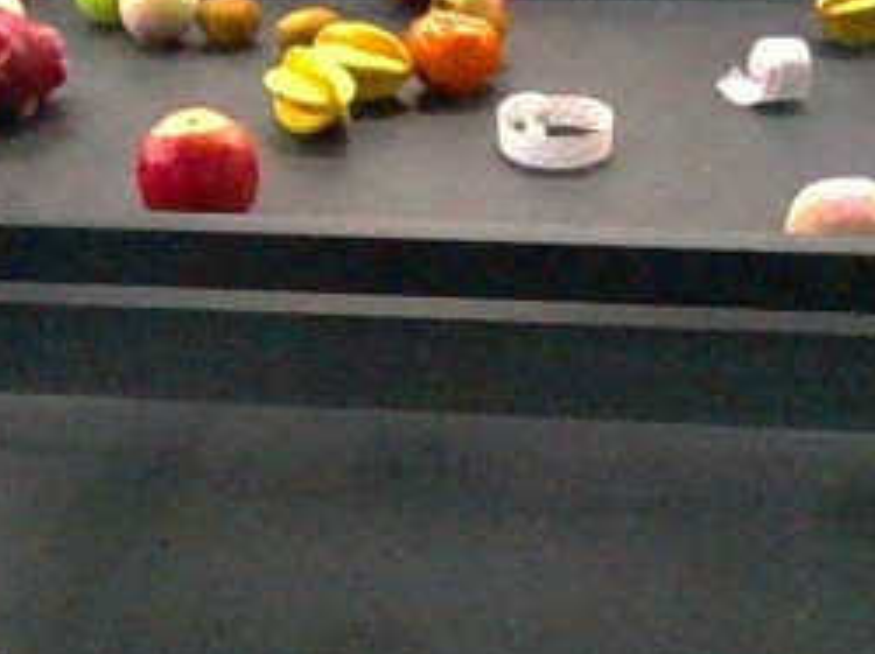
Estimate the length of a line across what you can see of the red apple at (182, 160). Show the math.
True size ~ 8.8 cm
Edges: (138, 160), (257, 160)
Size in pixels = 257 - 138 = 119 px
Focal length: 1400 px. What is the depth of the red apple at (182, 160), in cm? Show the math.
Distance from the camera = focal length * true size / size in pixels = 1400 * 8.8 / 119 = 103.5 cm
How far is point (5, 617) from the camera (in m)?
0.704
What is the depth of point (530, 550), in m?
0.740
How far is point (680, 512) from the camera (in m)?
0.766
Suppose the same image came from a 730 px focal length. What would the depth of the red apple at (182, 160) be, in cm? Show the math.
Distance from the camera = focal length * true size / size in pixels = 730 * 8.8 / 119 = 54.0 cm
